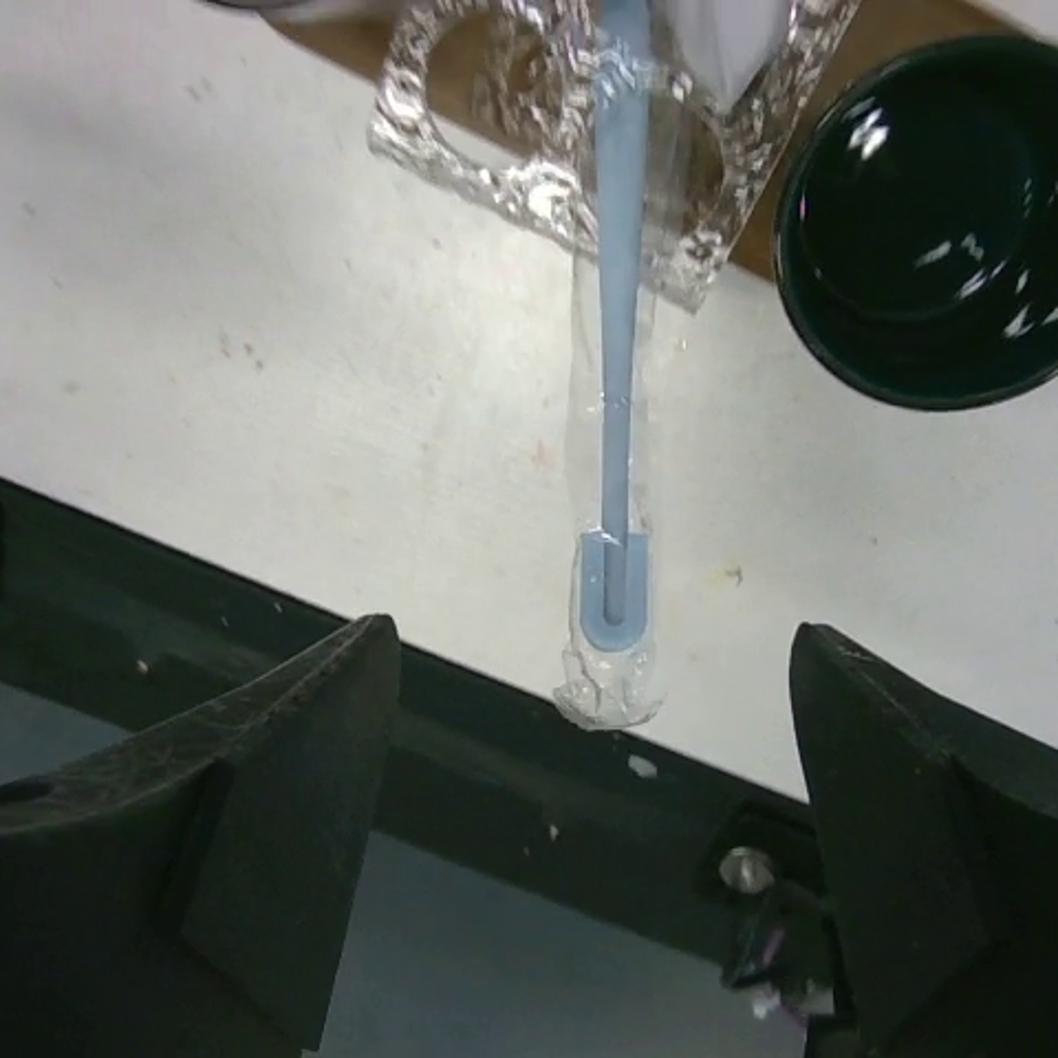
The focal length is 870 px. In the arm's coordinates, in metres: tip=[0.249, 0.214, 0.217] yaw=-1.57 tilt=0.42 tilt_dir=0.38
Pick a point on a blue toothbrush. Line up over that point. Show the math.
Blue toothbrush: at (609, 552)
Going straight down, the gripper lands at: (639, 479)
Gap right in the image ≈ -0.005 m
Gap up in the image ≈ -0.013 m
Image right, in the arm's axes = (cos(yaw), sin(yaw)) = (cos(-1.57), sin(-1.57)) = (0.001, -1.000)
Image up, in the arm's axes = (-sin(yaw), cos(yaw)) = (1.000, 0.001)
Move = gap right × image right + gap up × image up = -0.005 × (0.001, -1.000) + (-0.013) × (1.000, 0.001) = (-0.013, 0.005) m
New position = tip + move = (0.249, 0.214) + (-0.013, 0.005) = (0.236, 0.219) m
Length of the move = √((-0.013)² + 0.005²) = 0.014 m
Lined up before the move (within 0.02 m)? 0.014 < 0.02, so yes
